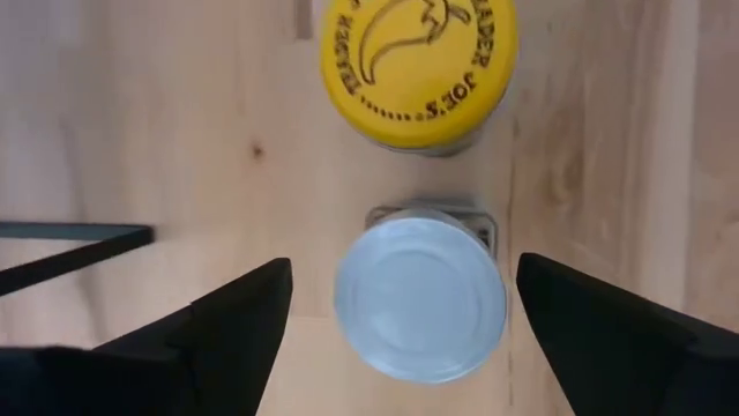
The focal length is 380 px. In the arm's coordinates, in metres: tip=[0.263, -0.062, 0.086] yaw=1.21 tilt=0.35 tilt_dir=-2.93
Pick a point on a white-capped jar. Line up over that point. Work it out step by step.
White-capped jar: pixel (422, 294)
Going straight down, the gripper lands at: (407, 276)
Error right in the picture ≈ 0.005 m
Error up in the picture ≈ -0.001 m
Picture right, in the arm's axes = (cos(yaw), sin(yaw)) = (cos(1.21), sin(1.21)) = (0.353, 0.936)
Picture up, in the arm's axes = (-sin(yaw), cos(yaw)) = (-0.936, 0.353)
Move = error right × picture right + error up × picture up = 0.005 × (0.353, 0.936) + (-0.001) × (-0.936, 0.353) = (0.003, 0.004) m
New position = tip + move = (0.263, -0.062) + (0.003, 0.004) = (0.266, -0.058) m
Length of the move = √(0.003² + 0.004²) = 0.005 m
Lined up already (within 0.02 m)? 0.005 < 0.02, so yes
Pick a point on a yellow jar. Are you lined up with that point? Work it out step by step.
Yellow jar: pixel (418, 69)
Going straight down, the gripper lands at: (407, 276)
Error right in the picture ≈ 0.005 m
Error up in the picture ≈ 0.053 m
Picture right, in the arm's axes = (cos(yaw), sin(yaw)) = (cos(1.21), sin(1.21)) = (0.353, 0.936)
Picture up, in the arm's axes = (-sin(yaw), cos(yaw)) = (-0.936, 0.353)
Move = error right × picture right + error up × picture up = 0.005 × (0.353, 0.936) + 0.053 × (-0.936, 0.353) = (-0.048, 0.023) m
New position = tip + move = (0.263, -0.062) + (-0.048, 0.023) = (0.215, -0.039) m
Length of the move = √((-0.048)² + 0.023²) = 0.053 m
Lined up (within 0.02 m)? 0.053 ≥ 0.02, so no
